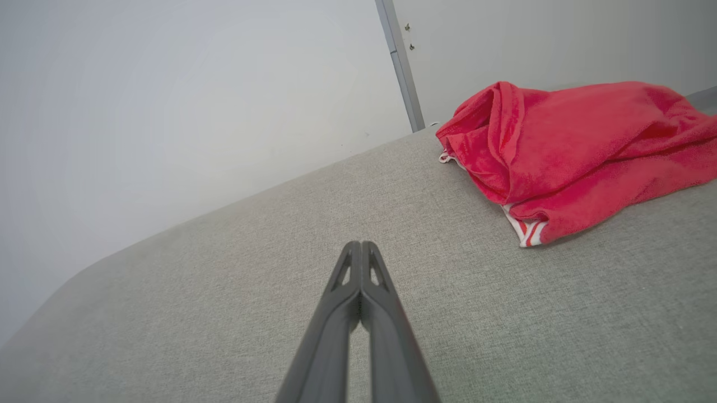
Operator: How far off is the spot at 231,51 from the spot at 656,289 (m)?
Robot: 0.666 m.
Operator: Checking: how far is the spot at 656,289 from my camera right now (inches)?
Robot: 6.0 in.
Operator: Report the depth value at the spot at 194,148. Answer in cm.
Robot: 64.4 cm.
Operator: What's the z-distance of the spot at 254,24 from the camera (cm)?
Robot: 51.5 cm.
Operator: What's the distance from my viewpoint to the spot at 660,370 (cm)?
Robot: 12.5 cm.
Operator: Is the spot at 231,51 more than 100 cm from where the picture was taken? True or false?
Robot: False.
